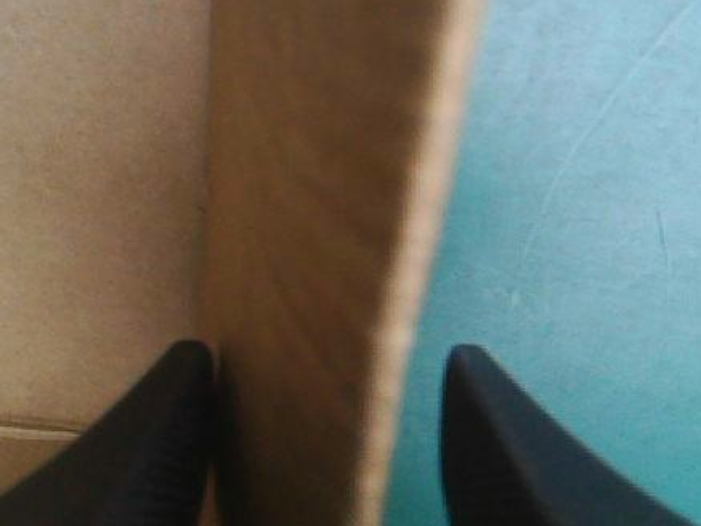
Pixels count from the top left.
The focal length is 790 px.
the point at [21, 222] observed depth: 156 mm.
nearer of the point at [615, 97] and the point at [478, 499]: The point at [478, 499].
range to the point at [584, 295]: 174 mm.
